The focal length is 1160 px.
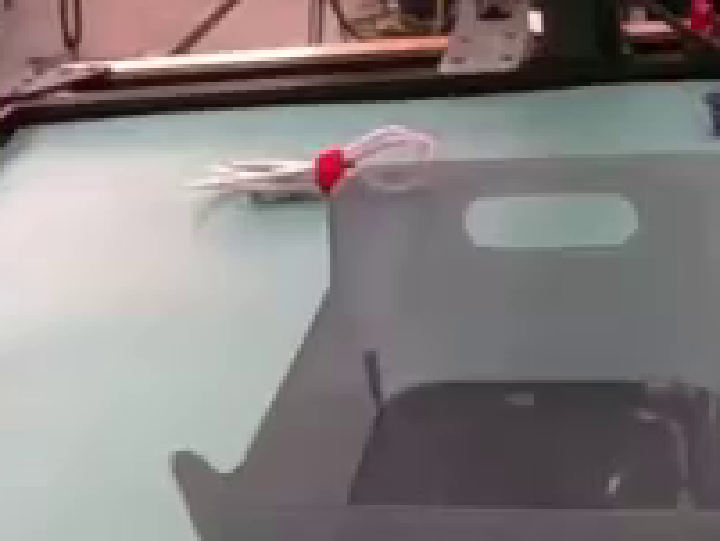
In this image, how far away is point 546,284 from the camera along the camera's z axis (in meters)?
0.416

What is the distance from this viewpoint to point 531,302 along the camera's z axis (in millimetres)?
418

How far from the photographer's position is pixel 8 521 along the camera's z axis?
374mm

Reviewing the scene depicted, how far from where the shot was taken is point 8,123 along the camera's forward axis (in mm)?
767

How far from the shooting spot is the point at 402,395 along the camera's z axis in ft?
1.393

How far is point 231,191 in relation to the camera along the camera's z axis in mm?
610

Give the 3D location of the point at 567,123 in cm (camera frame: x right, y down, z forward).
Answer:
(12.2, -8.4, 68.9)

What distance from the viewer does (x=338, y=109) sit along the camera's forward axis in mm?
738

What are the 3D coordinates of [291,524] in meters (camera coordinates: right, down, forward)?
(-0.014, 0.053, 0.240)

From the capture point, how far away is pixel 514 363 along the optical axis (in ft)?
1.389

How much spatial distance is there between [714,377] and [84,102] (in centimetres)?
50.0

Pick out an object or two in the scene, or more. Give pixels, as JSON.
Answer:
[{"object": "clear plastic bin", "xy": [553, 406]}]
